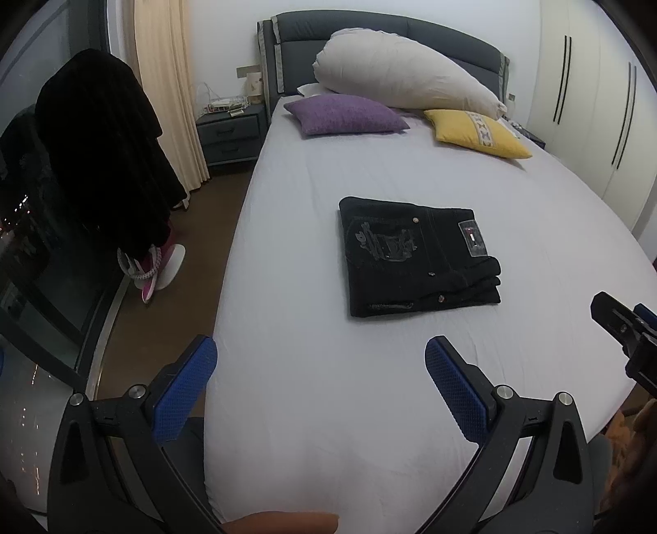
distance from camera to the nightstand at pixel [232, 135]? In inches, please.
59.5 inches.

Is pixel [518, 304] further away from the camera than the white bed sheet at pixel [329, 390]?
Yes.

Which is closer to the camera if you compare the purple cushion at pixel [345, 115] and the large white pillow at pixel [403, 78]?
The purple cushion.

Depth estimate for the yellow cushion at pixel [476, 133], please. In inches, please.
28.5 inches.

Camera distance of pixel [249, 273]? In inches, please.
16.1 inches.

What depth does the camera see pixel [180, 89] at? In inches, please.
44.4 inches.

distance camera pixel [490, 85]
In inches, please.
51.9 inches.

